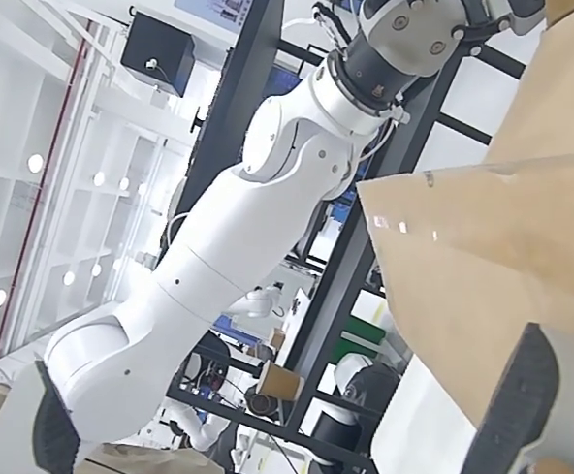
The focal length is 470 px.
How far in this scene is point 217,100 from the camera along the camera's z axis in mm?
861

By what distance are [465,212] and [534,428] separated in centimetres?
8.9

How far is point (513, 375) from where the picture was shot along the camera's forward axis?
90mm

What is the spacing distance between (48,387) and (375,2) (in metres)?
0.343

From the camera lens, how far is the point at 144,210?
19.407ft

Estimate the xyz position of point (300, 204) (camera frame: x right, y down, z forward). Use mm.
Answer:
(10, -25, 442)

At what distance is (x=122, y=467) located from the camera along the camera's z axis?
925mm

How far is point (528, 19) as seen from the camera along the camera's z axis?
352 mm

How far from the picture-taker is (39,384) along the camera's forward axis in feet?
0.321

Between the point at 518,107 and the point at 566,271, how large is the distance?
0.865 feet

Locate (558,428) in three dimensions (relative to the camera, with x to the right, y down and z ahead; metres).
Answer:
(0.046, 0.033, 0.074)

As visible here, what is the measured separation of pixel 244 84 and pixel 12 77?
169.07 inches

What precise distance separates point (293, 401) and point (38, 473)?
2.755 feet

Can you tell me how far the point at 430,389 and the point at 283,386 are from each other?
0.327 metres

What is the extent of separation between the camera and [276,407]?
90.0 centimetres

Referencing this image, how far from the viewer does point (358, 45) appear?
382 mm

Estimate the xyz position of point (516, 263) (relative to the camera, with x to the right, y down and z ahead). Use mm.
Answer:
(62, 8, 125)

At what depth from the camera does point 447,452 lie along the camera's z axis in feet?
1.678
